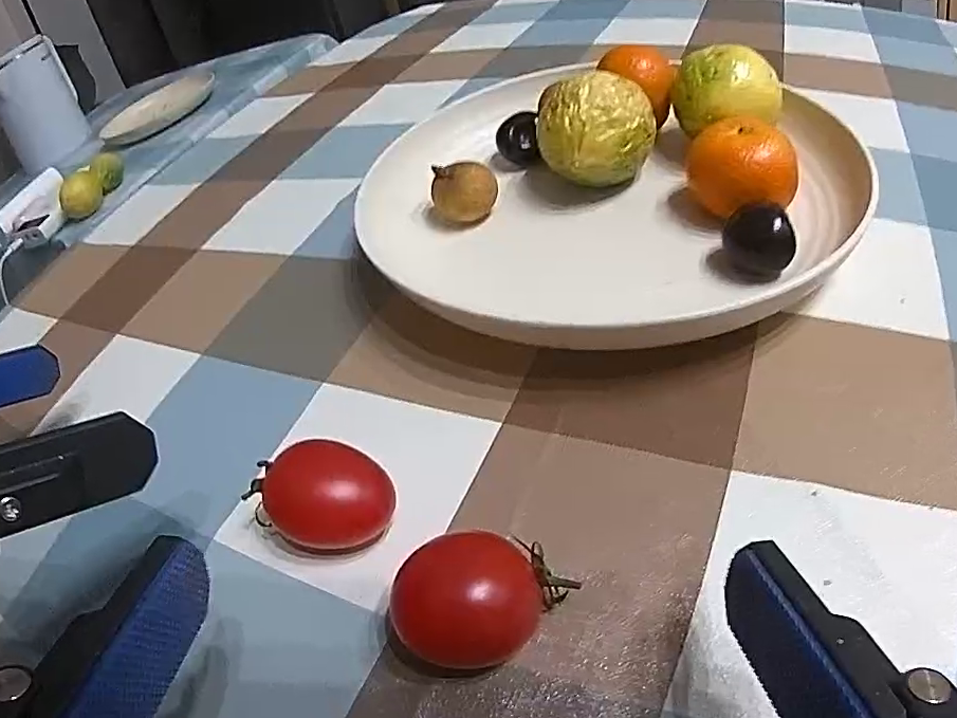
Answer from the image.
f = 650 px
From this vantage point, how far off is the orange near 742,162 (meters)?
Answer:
0.218m from the camera.
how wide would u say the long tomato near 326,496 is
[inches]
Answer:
1.4in
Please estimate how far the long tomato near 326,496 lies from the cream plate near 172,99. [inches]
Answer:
Roughly 40.0in.
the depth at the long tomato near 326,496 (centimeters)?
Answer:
I'd say 16.3cm.
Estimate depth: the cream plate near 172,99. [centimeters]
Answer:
It's roughly 93.6cm from the lens.
